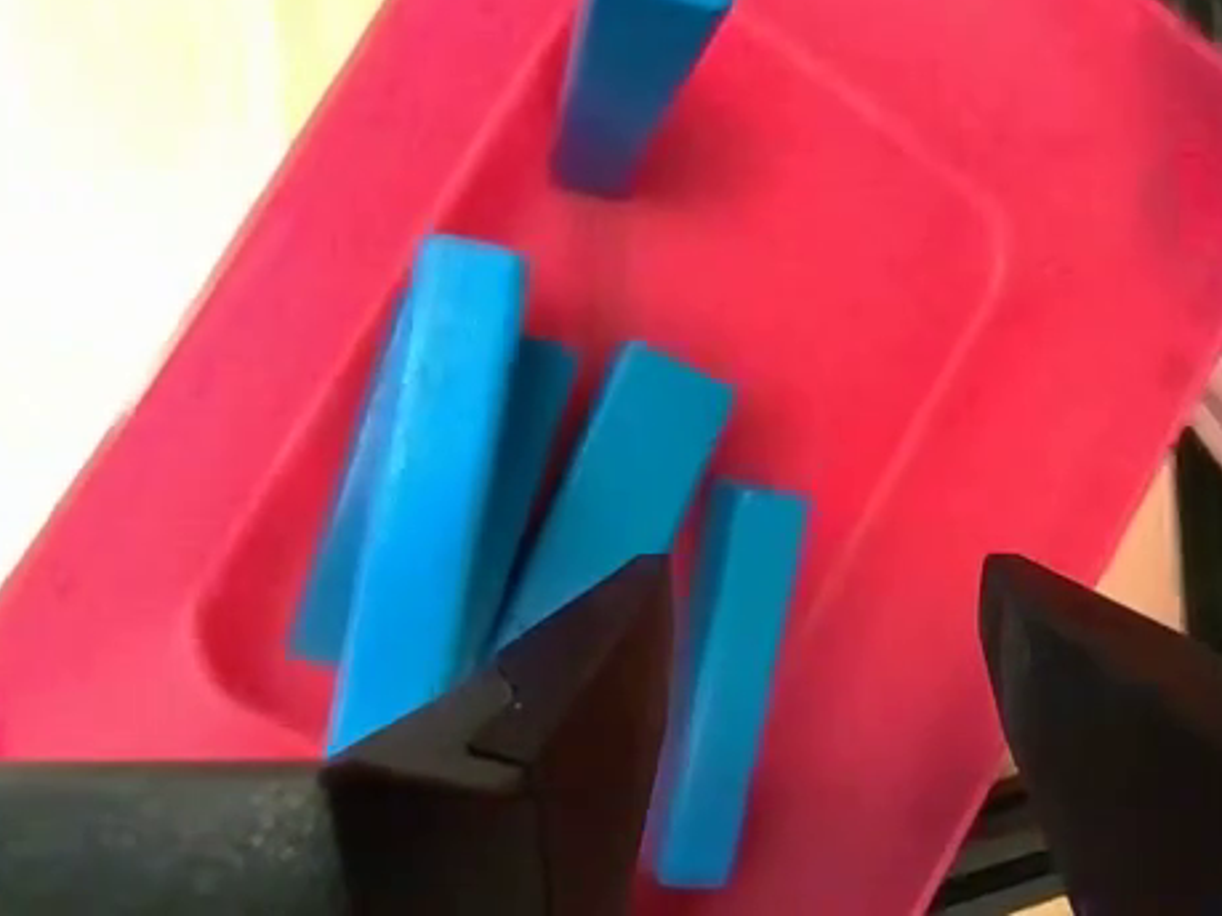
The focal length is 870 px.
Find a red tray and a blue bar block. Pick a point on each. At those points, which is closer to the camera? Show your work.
Red tray: pixel (941, 238), depth ≈ 19.4 cm
Blue bar block: pixel (664, 406), depth ≈ 14.3 cm
Depths: 14.3 < 19.4
Answer: blue bar block
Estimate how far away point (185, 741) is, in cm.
15.4
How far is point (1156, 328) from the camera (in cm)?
14.8
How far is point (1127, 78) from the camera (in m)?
0.144
